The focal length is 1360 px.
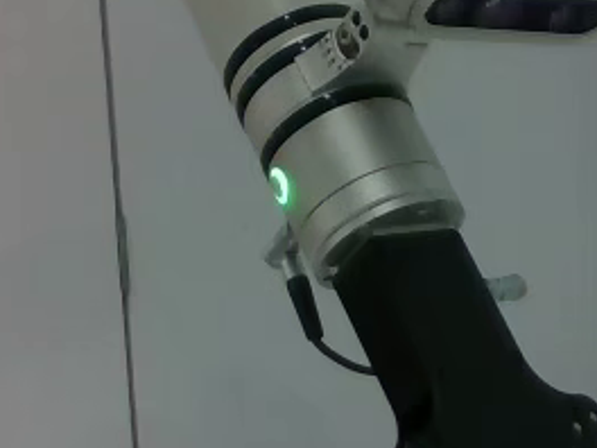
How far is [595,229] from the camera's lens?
0.91 meters

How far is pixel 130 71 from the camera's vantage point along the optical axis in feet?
2.56

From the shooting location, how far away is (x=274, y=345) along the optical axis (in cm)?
83.5

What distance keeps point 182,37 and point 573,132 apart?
0.27 metres

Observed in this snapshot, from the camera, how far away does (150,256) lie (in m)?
0.80

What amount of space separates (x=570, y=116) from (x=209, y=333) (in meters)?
0.28

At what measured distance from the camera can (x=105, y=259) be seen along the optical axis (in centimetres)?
78.8

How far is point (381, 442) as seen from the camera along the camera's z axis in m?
0.87

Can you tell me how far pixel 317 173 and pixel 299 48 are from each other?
0.133 ft

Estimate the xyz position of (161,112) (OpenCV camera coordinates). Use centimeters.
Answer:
(-7.6, -6.2, 79.1)

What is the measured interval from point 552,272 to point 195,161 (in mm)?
259

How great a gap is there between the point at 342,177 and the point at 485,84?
46.5 centimetres

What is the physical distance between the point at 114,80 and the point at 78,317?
0.13 meters

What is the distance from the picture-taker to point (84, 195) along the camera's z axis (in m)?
0.78

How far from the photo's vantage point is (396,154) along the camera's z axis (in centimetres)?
42.4

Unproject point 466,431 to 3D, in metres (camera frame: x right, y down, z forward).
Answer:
(0.049, 0.060, 0.393)

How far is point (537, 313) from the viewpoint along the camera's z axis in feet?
2.97

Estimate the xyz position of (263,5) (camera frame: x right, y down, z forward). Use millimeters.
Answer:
(-11, -69, 447)
